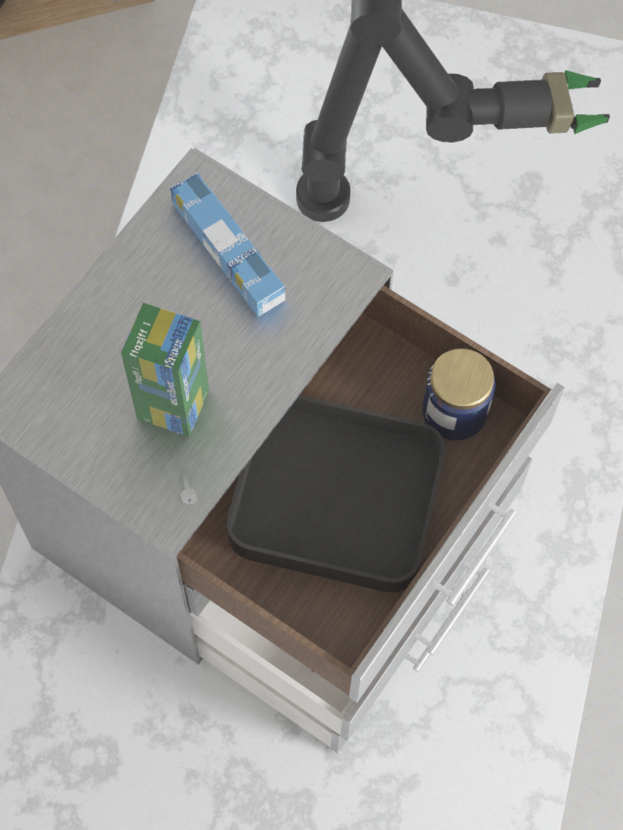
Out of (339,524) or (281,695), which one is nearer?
(339,524)

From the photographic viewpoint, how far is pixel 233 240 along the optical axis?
207.6cm

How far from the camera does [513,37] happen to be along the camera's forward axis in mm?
2882

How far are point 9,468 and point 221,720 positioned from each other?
1.818 feet

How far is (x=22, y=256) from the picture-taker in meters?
3.650

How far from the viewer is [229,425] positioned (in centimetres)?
202.1

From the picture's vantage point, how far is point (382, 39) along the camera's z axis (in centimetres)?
226.3

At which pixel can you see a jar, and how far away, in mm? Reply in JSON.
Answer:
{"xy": [458, 394], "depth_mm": 2053}

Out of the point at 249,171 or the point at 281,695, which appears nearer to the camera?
the point at 281,695

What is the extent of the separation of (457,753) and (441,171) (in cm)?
98.8

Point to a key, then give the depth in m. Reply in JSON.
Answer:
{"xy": [187, 491], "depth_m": 1.985}

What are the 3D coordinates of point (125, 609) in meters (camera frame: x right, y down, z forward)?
(-0.280, 0.293, 2.452)

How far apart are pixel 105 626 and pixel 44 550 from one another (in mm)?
147

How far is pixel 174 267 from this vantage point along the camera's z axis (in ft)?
6.903

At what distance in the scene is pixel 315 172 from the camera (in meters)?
2.602

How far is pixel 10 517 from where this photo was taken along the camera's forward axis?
3416mm

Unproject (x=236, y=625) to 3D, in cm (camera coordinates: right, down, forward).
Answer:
(-10.7, 30.1, 232.9)

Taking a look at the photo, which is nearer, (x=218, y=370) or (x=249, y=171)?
(x=218, y=370)

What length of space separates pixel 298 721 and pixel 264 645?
14.7cm
